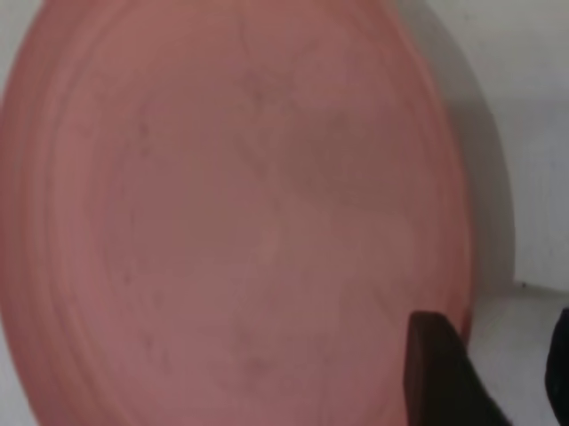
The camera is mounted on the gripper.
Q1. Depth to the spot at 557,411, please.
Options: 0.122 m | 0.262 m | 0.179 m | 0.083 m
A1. 0.122 m

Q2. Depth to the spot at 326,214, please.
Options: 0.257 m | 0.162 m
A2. 0.162 m

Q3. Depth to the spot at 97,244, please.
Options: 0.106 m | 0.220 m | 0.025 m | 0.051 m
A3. 0.220 m

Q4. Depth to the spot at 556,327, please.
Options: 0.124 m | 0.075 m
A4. 0.124 m

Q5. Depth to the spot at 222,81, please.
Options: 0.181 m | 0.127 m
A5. 0.181 m

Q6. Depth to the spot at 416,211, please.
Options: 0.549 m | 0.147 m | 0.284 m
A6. 0.147 m

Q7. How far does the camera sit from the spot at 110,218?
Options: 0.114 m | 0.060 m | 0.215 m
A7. 0.215 m

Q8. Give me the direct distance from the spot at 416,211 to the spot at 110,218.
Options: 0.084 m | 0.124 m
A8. 0.124 m

